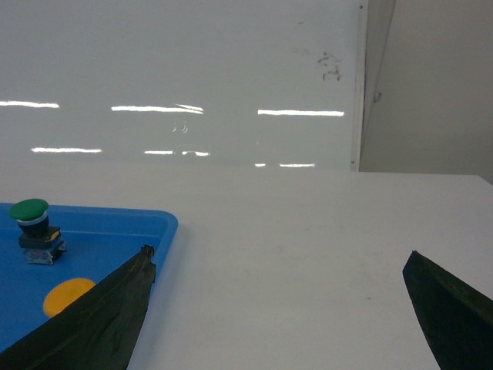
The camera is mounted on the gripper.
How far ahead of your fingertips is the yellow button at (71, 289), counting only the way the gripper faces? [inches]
4.2 inches

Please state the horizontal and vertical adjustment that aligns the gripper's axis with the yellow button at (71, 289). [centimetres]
left by 16.4 centimetres, down by 13.1 centimetres

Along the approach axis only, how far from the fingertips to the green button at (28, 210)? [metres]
0.210 metres

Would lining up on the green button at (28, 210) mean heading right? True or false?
false

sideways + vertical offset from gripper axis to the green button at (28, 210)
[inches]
left by 10.4 inches, down by 4.7 inches

